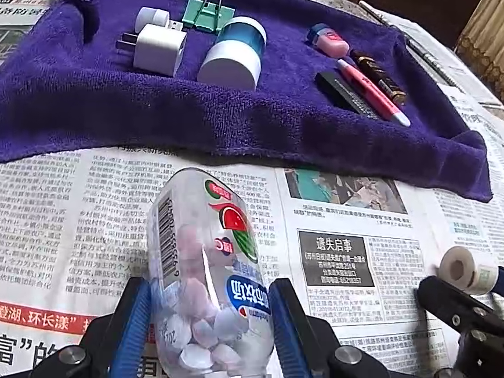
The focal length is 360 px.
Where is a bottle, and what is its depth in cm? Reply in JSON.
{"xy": [213, 324], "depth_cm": 9.8}
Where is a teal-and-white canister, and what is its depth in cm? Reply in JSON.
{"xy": [232, 61], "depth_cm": 19.3}
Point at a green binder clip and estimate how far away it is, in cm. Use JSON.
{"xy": [206, 17], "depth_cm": 27.7}
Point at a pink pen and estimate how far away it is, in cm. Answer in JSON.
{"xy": [383, 106], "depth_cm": 26.3}
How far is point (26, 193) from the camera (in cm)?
15.2
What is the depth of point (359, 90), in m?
0.279
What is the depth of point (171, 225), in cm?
11.9
